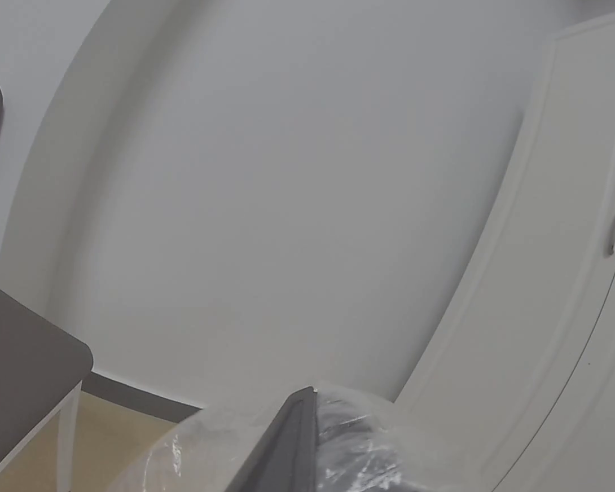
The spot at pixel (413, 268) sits 38 in from the camera.
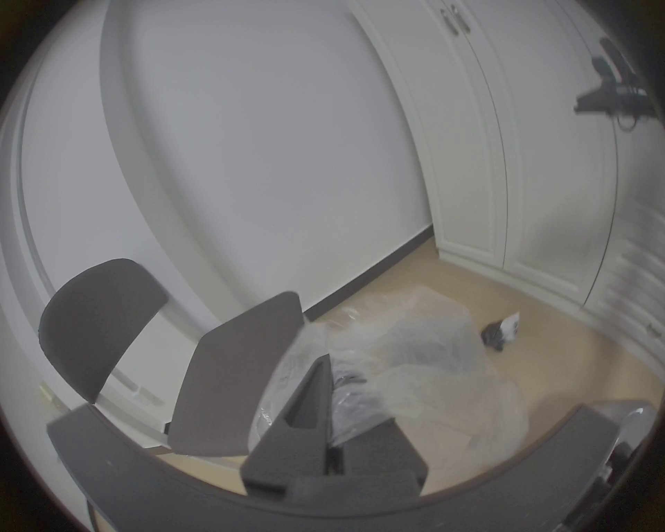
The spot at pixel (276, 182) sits 28 in from the camera.
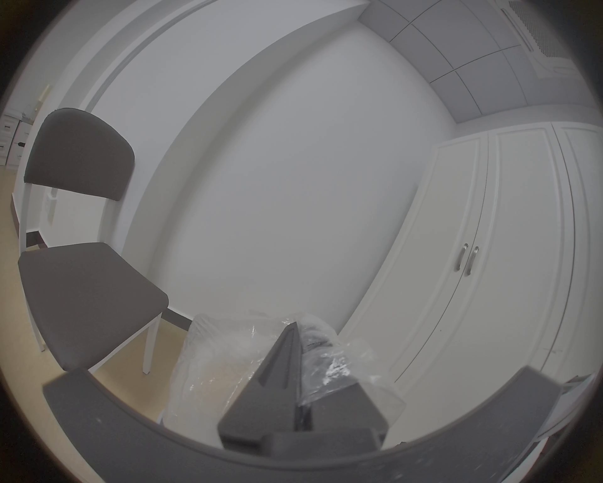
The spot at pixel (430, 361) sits 14 in from the camera.
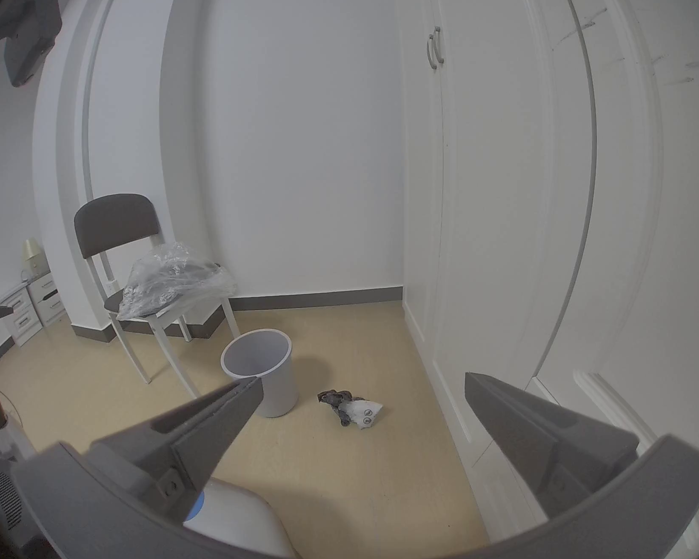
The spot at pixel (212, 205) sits 42 in from the camera.
